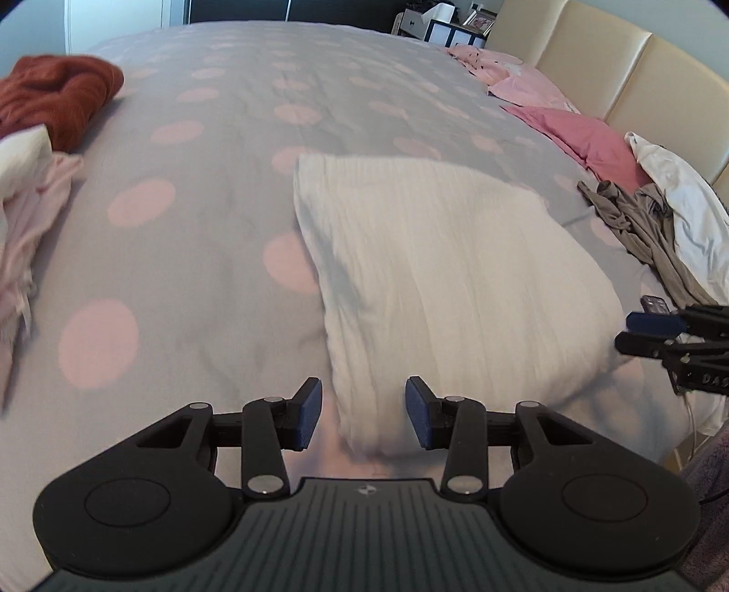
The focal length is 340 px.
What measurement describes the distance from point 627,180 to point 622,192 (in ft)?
0.511

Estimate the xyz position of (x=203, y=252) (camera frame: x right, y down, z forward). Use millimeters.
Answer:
(-134, -43, 255)

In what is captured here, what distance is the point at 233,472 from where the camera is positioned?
0.172m

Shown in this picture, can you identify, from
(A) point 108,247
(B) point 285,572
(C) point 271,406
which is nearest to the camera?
(B) point 285,572

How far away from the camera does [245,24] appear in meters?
0.951

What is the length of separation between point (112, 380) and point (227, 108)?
42.6 centimetres

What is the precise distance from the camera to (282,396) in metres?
0.209

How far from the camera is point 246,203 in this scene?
0.985ft

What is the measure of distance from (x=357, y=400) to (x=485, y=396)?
3.05 inches

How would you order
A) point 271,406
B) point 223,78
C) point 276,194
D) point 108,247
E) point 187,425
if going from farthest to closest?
point 223,78
point 276,194
point 108,247
point 271,406
point 187,425

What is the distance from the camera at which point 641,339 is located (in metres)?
0.189

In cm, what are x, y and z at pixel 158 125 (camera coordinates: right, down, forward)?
(-29.0, -24.9, 36.0)

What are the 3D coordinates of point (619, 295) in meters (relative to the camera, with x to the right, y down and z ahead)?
(0.351, -0.014, 0.379)

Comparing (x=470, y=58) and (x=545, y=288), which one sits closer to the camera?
(x=545, y=288)

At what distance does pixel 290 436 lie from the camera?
9.6 cm

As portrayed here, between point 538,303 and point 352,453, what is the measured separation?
0.170 m

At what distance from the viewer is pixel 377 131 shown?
0.465 m

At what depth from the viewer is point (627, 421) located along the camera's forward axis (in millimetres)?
257

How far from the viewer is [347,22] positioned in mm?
1786

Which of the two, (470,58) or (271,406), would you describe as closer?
(271,406)

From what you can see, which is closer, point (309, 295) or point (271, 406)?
point (271, 406)

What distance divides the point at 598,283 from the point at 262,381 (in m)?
0.290

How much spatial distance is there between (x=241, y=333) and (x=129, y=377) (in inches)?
3.44
